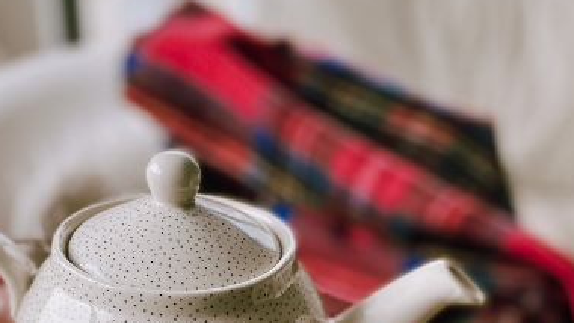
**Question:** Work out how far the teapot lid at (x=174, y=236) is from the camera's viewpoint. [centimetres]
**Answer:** 44.5 cm

